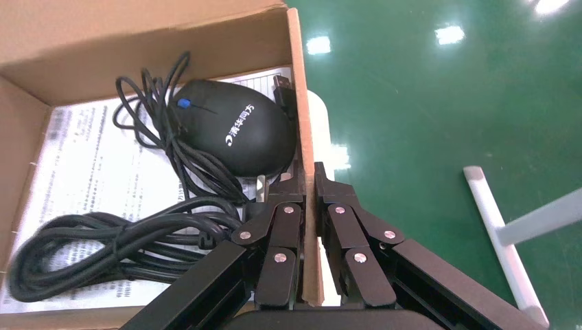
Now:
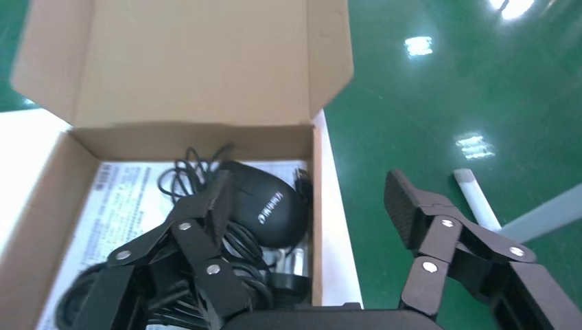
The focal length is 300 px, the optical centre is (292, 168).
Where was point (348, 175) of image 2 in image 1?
[360, 165]
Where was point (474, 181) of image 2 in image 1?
[483, 179]
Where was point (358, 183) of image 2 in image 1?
[369, 173]
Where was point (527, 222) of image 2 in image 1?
[528, 222]
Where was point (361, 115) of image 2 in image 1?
[377, 107]
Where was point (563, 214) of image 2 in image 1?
[562, 217]
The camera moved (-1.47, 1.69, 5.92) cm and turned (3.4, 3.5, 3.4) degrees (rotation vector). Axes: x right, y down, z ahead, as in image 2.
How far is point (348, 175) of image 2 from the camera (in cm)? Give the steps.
Match in image 1: (360, 165)
Lens distortion: small
Without the rotation = (360, 165) rotated by (-3.4, -3.5, -3.4) degrees = (341, 179)
Disparity in x = 341 - 348 = -7 px, too small to triangulate
Depth ≈ 102.1 cm
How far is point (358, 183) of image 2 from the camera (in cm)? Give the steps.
Match in image 1: (369, 173)
Lens distortion: small
Without the rotation = (369, 173) rotated by (-3.4, -3.5, -3.4) degrees = (351, 187)
Disparity in x = 351 - 358 = -7 px, too small to triangulate
Depth ≈ 100.5 cm
